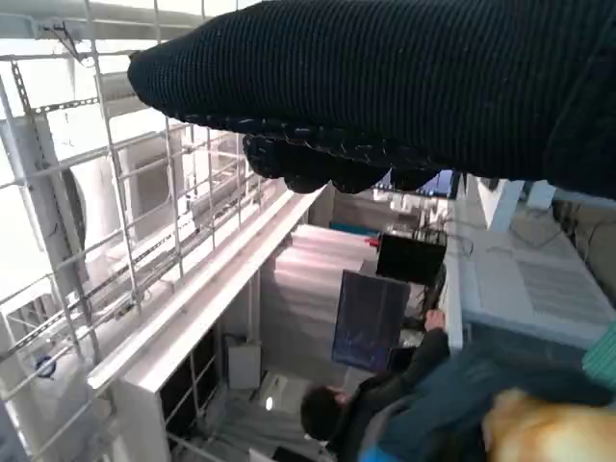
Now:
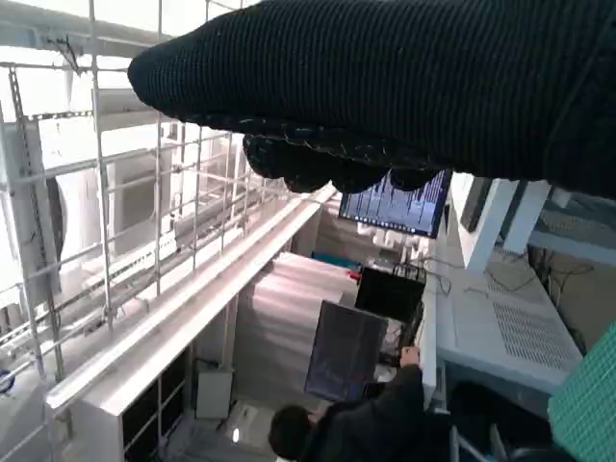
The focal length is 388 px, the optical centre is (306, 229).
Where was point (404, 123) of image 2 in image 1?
on the gripper
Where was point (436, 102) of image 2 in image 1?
on the gripper
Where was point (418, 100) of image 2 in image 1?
on the gripper
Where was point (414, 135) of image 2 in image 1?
on the gripper
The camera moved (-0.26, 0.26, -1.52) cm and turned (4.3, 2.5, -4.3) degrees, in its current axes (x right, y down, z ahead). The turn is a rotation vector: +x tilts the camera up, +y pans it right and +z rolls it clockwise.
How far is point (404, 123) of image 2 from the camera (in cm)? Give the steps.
In image 1: it moves with the camera, so can't triangulate
Depth ≈ 6.2 cm
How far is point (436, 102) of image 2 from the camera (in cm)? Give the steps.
In image 1: it moves with the camera, so can't triangulate
Depth ≈ 5.9 cm
